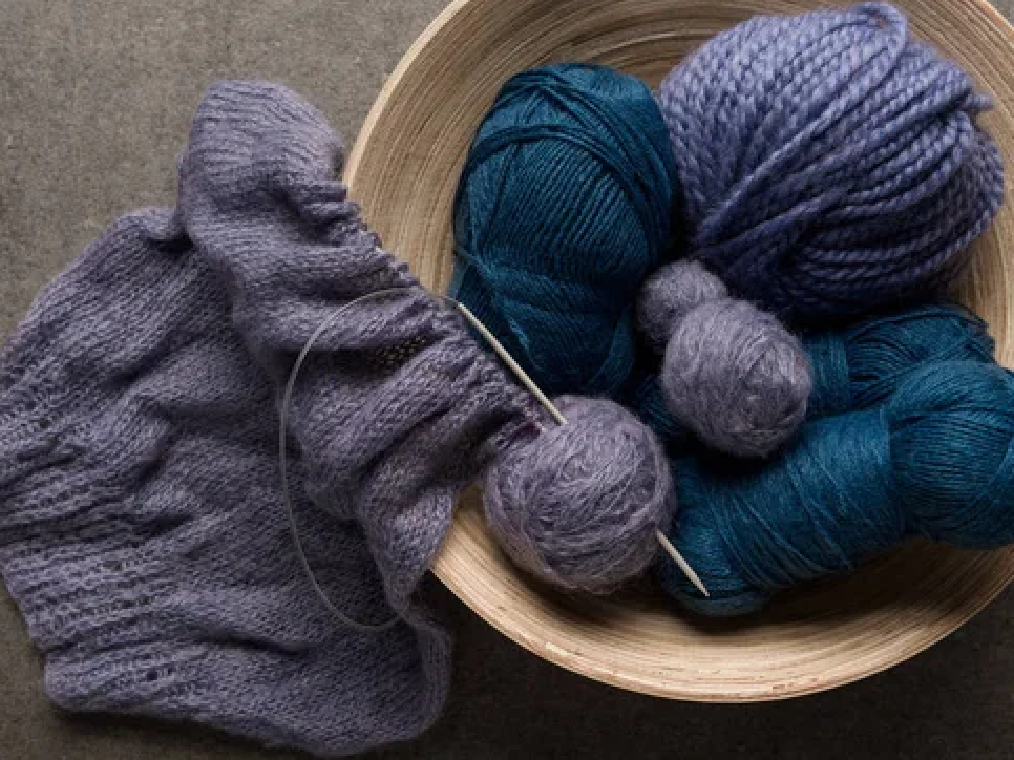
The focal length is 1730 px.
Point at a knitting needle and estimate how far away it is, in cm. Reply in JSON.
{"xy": [563, 420], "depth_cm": 61.7}
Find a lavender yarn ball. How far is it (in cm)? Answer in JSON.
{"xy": [828, 162], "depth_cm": 60.2}
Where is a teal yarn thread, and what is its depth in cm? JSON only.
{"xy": [872, 488], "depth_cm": 60.4}
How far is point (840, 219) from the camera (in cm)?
61.0
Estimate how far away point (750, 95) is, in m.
0.61
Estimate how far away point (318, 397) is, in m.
0.62
